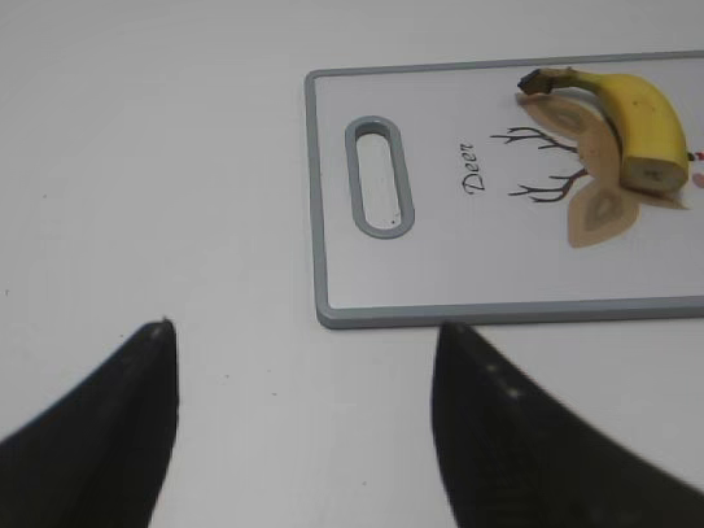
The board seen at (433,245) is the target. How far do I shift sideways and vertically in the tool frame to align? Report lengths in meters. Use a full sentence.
In the tool frame, pointing the fingers straight at the board seen at (433,245) calls for a shift of 0.084 meters to the right and 0.094 meters down.

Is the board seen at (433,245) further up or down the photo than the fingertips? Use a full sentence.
The board seen at (433,245) is further up in the photo.

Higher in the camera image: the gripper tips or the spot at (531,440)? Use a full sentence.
In the camera image, the gripper tips appear higher than the spot at (531,440).

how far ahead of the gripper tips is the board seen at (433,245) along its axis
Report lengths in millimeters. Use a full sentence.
Moving straight along its axis, the tool tip reaches the level of the board seen at (433,245) after 263 millimeters.

